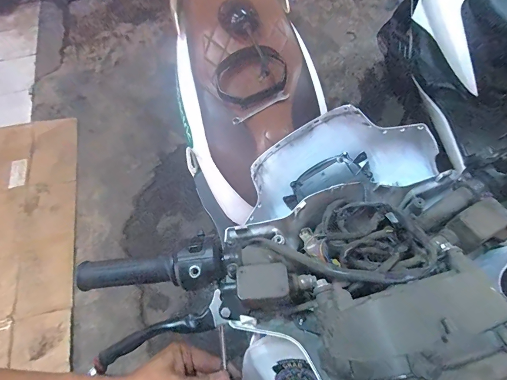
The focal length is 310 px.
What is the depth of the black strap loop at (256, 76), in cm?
80.0
